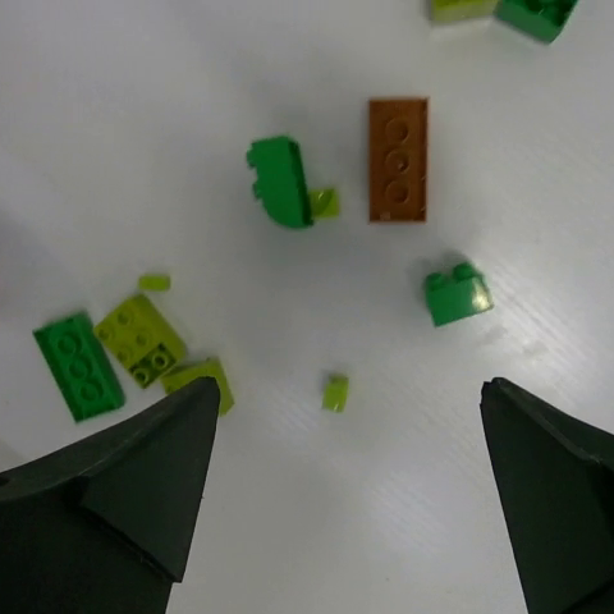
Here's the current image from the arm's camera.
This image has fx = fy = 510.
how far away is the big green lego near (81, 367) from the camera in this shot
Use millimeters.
312 mm.
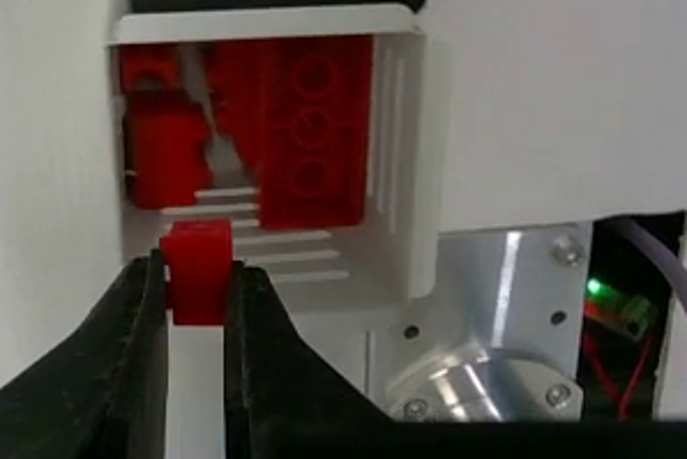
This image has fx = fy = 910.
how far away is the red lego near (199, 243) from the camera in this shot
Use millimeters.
146 mm.
